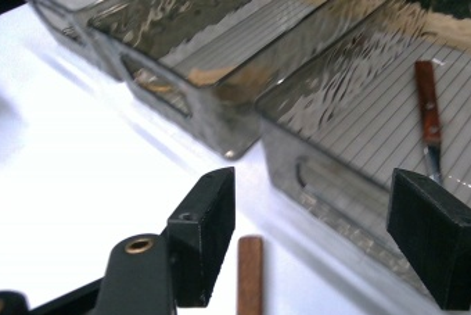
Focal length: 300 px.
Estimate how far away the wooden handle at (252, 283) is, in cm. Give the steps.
Real size ≈ 1.5 cm
Edge pixels: (237, 283), (262, 283)
Size in pixels = 262 - 237 = 25 px
Distance = focal length × real size / size in pixels = 300 × 1.5 / 25 = 18.0 cm
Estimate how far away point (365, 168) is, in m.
0.227
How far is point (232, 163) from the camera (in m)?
0.242
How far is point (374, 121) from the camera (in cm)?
25.4
